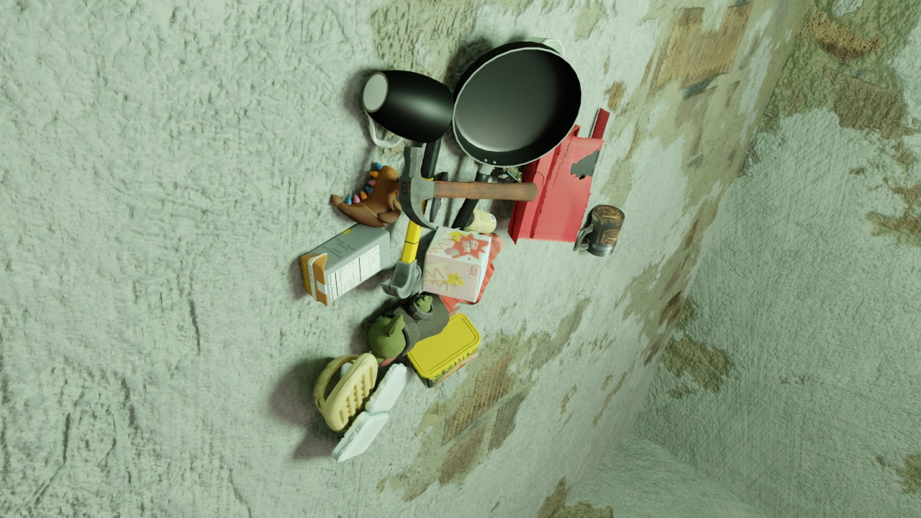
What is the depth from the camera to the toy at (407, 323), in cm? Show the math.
Edge pixels: (369, 350), (443, 303)
Actual span across the line of sight ≈ 14.7 cm
Span in pixels = sqrt((443 - 369)^2 + (350 - 303)^2) = 88 px
Focal length ≈ 660 px
Distance = focal length * actual span / span in pixels = 660 * 14.7 / 88 = 110.2 cm
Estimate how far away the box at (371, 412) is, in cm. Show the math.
Edge pixels: (406, 366), (340, 462)
Actual span across the line of sight ≈ 20.5 cm
Span in pixels = sqrt((406 - 340)^2 + (462 - 366)^2) = 116 px
Distance = focal length * actual span / span in pixels = 660 * 20.5 / 116 = 116.6 cm
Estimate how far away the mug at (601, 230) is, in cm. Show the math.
Edge pixels: (608, 204), (592, 254)
Actual span across the line of sight ≈ 13.1 cm
Span in pixels = sqrt((608 - 592)^2 + (254 - 204)^2) = 52 px
Distance = focal length * actual span / span in pixels = 660 * 13.1 / 52 = 166.3 cm
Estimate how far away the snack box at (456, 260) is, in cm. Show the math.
Edge pixels: (464, 231), (449, 297)
Actual span across the line of sight ≈ 11.3 cm
Span in pixels = sqrt((464 - 449)^2 + (297 - 231)^2) = 68 px
Distance = focal length * actual span / span in pixels = 660 * 11.3 / 68 = 109.7 cm
